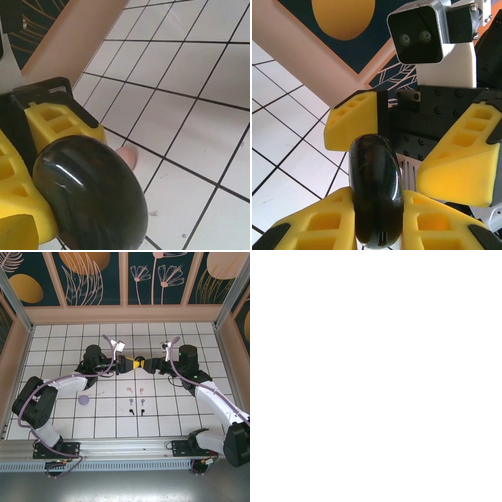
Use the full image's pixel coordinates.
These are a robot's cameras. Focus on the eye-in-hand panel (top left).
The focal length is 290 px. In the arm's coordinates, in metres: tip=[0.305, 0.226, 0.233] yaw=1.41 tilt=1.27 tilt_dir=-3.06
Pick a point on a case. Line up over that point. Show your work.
Case: at (92, 199)
Where the gripper would land: (154, 228)
Offset right in the image ≈ -0.008 m
Offset up in the image ≈ 0.005 m
Image right, in the arm's axes = (cos(yaw), sin(yaw)) = (cos(1.41), sin(1.41)) = (0.160, 0.987)
Image up, in the arm's axes = (-sin(yaw), cos(yaw)) = (-0.987, 0.160)
Move = offset right · image right + offset up · image up = -0.008 · (0.160, 0.987) + 0.005 · (-0.987, 0.160) = (-0.006, -0.007) m
Target = tip + move = (0.305, 0.226) + (-0.006, -0.007) = (0.299, 0.219) m
Distance to move = √((-0.006)² + (-0.007)²) = 0.009 m
Lined up before moving (within 0.02 m)? 0.009 < 0.02, so yes
